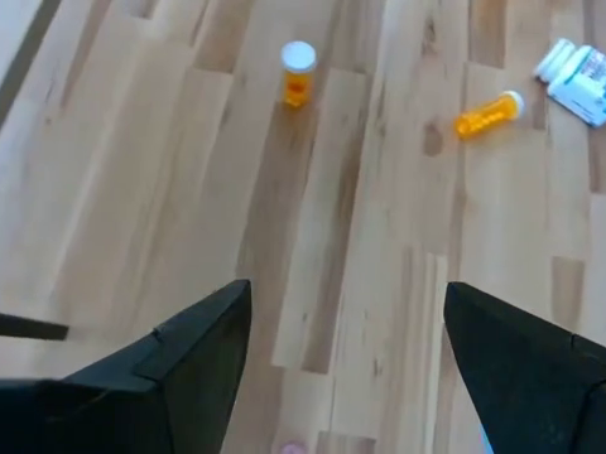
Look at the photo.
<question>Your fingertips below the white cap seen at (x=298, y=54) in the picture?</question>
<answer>Yes.</answer>
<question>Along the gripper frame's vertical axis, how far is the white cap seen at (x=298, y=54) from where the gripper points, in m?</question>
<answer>Up by 0.076 m.</answer>
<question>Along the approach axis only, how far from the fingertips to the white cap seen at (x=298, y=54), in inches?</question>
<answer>10.2 in.</answer>
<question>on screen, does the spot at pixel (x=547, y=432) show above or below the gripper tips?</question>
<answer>Below.</answer>
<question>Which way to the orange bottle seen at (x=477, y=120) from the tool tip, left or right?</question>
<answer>Right.</answer>
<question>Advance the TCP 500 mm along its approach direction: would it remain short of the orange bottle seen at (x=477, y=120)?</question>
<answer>No.</answer>
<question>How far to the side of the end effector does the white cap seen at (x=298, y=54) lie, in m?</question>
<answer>Left by 0.028 m.</answer>
